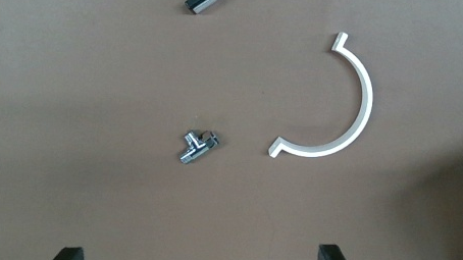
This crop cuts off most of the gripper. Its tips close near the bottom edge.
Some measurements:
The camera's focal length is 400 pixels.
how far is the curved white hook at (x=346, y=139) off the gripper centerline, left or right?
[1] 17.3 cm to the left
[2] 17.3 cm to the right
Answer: [2] 17.3 cm to the right
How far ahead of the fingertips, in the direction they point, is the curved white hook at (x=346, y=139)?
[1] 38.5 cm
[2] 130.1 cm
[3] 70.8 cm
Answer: [1] 38.5 cm
